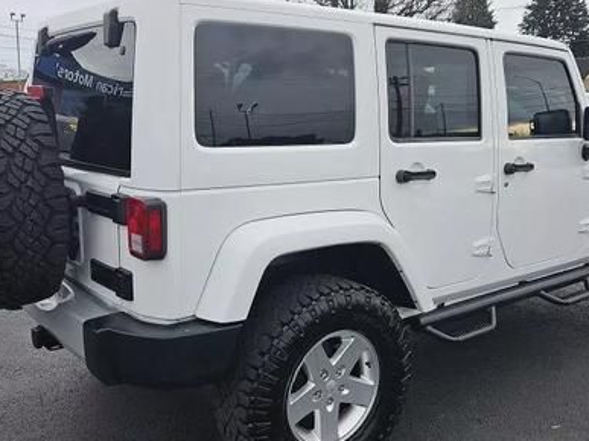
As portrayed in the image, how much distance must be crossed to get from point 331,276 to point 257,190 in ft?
1.74

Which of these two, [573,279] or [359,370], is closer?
[359,370]

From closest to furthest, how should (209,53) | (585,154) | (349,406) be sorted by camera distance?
1. (209,53)
2. (349,406)
3. (585,154)

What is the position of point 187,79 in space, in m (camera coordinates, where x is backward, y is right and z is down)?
(-2.23, -0.37, -0.50)

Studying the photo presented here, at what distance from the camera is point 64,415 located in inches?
127

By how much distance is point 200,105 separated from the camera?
2268mm

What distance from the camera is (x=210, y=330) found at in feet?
7.37

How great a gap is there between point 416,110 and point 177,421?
6.26 ft

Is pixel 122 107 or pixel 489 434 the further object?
pixel 489 434

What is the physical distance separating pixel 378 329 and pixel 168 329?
0.87 meters

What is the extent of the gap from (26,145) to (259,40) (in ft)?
3.09

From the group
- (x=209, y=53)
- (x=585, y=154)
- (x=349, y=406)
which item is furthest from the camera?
(x=585, y=154)

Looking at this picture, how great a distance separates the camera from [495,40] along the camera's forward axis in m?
3.24

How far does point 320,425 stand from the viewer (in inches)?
102

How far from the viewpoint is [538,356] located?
3.88 metres

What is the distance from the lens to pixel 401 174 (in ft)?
9.06

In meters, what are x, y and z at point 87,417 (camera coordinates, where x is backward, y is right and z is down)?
(-3.20, -1.03, 0.98)

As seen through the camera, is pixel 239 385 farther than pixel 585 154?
No

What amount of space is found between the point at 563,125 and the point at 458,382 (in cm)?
161

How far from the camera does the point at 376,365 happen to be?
106 inches

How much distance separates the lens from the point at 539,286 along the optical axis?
3538 millimetres

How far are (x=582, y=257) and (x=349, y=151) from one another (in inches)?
79.8

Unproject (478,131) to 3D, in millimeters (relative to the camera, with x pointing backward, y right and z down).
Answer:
(-3112, 934, -451)
